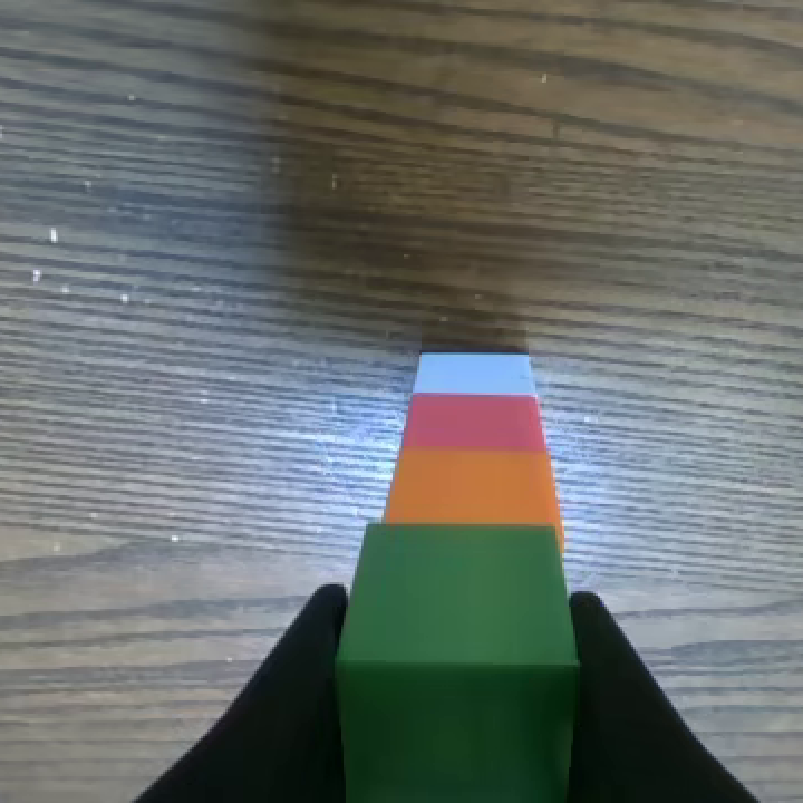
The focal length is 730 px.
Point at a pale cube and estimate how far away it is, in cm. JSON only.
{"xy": [473, 373], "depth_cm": 15.7}
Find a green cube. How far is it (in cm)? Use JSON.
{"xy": [456, 585], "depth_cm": 8.9}
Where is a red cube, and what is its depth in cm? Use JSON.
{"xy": [476, 420], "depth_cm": 13.4}
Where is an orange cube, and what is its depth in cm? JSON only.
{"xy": [476, 485], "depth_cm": 11.2}
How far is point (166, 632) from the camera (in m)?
0.20
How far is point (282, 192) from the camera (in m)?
0.16
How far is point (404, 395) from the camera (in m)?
0.18
